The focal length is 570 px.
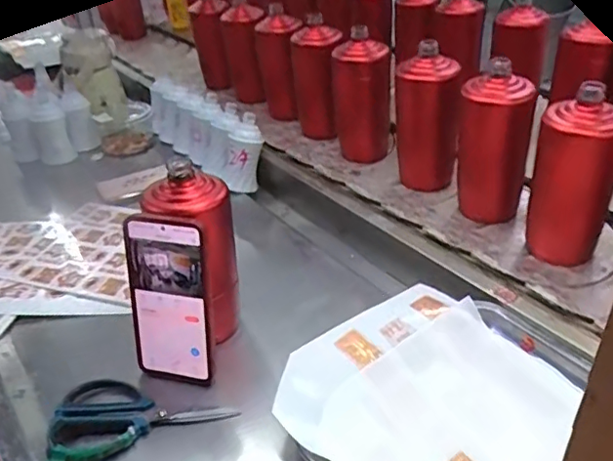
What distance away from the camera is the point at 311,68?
3.364 feet

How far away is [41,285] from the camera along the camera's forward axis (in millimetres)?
691

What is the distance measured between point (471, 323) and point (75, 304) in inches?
17.69

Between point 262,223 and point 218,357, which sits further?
point 262,223

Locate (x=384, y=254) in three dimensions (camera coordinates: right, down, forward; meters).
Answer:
(0.098, 0.030, 0.717)

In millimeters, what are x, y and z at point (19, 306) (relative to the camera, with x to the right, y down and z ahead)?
(-334, 88, 661)

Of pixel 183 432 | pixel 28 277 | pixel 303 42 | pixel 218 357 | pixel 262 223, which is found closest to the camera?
pixel 183 432

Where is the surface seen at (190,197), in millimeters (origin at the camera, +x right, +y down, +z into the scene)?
(-110, -31, 540)

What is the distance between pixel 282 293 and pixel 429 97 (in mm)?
327

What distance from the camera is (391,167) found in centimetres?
89.5

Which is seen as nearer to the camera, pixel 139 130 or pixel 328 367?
pixel 328 367

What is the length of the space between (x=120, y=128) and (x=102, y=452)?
778 mm

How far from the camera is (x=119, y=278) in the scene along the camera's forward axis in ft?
2.31

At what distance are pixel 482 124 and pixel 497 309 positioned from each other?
230mm

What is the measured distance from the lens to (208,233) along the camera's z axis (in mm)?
520

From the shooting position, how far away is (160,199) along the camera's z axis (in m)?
0.55

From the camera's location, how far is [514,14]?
36.39 inches

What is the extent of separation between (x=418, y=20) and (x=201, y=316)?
811mm

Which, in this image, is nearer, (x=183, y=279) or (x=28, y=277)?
(x=183, y=279)

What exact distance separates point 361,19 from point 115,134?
0.57 meters

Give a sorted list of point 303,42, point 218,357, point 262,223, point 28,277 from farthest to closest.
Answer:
point 303,42
point 262,223
point 28,277
point 218,357

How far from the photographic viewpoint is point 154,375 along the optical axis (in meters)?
0.57

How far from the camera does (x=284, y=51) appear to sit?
3.549 ft
